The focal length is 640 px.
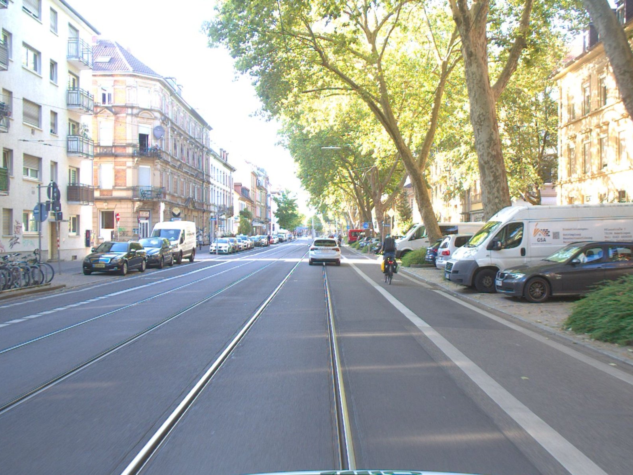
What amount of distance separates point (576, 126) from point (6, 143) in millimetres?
34208

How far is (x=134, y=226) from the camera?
2252 inches

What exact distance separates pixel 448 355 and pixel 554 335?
319 cm

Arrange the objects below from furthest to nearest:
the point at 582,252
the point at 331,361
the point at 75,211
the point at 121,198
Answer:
the point at 121,198
the point at 75,211
the point at 582,252
the point at 331,361

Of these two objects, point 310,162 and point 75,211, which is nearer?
point 75,211

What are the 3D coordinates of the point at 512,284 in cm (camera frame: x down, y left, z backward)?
(112, -490, -1579)

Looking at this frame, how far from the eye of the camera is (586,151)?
41108 mm

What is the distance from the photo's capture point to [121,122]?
187ft

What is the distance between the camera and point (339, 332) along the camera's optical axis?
10.3 meters

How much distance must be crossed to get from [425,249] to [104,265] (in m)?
15.9

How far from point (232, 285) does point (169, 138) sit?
45322 mm

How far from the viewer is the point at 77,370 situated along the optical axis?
7645 millimetres

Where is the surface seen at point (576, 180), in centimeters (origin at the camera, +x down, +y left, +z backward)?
(-365, -1742, -4228)

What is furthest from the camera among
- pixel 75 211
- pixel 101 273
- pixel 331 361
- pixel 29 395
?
pixel 75 211

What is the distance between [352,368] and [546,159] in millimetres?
46089

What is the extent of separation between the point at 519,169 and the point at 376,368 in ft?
151

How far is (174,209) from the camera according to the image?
2487 inches

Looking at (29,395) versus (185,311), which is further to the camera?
(185,311)

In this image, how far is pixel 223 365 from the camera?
7889 millimetres

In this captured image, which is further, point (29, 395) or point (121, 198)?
point (121, 198)

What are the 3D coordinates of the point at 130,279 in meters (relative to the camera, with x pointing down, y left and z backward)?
(1.63, 7.54, -26.21)

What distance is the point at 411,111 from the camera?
38.7 metres

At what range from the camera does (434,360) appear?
8.08 meters
